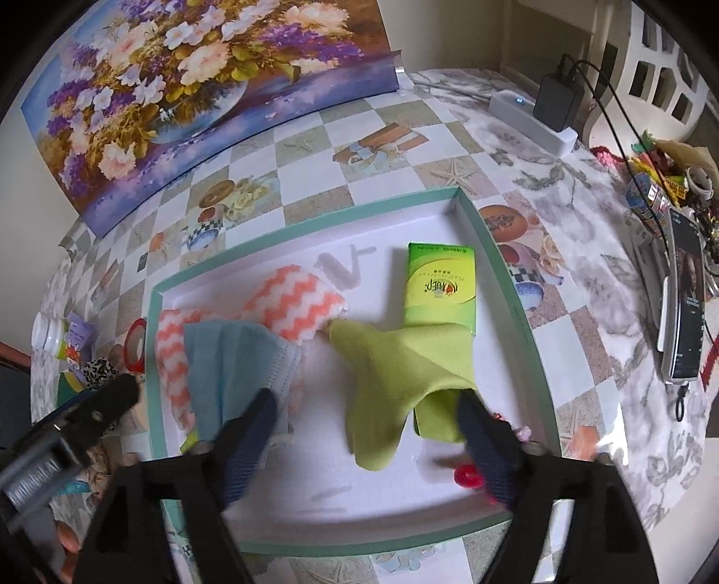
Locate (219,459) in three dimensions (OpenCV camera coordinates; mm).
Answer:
(-43, 42, 66)

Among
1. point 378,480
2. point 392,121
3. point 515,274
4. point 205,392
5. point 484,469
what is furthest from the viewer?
point 392,121

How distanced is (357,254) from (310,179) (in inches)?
4.29

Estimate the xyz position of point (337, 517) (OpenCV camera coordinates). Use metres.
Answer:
(-0.018, 0.139, 0.153)

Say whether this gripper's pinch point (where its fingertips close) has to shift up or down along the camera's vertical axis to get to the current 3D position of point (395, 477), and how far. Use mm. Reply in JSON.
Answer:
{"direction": "down", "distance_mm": 68}

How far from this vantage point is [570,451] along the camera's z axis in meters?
0.140

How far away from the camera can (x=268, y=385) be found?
148 mm

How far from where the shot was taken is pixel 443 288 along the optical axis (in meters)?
0.167

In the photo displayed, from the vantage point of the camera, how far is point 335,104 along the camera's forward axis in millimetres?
296

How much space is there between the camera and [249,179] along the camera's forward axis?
0.887 feet

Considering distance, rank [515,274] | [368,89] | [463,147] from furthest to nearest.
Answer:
[368,89], [463,147], [515,274]

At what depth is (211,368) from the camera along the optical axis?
136 mm

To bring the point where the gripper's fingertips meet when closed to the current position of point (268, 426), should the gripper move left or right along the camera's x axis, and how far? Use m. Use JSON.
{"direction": "left", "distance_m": 0.038}

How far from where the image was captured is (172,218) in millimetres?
280

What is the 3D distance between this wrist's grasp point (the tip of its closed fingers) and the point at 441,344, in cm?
4.7

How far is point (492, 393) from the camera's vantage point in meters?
0.164

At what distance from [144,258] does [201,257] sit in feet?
0.399

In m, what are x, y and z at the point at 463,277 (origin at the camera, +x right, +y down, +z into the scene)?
(0.064, -0.025, 0.168)

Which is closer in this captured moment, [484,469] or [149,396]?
[484,469]

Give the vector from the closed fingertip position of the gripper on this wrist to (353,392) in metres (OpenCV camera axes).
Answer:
(-0.008, 0.014, 0.050)

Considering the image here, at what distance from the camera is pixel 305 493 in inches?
6.35

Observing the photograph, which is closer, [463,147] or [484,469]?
[484,469]

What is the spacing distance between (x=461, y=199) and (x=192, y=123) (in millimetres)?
370

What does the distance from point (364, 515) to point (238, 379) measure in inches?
4.80

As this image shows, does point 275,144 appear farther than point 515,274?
Yes

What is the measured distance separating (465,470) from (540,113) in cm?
35.5

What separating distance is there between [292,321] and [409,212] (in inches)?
4.81
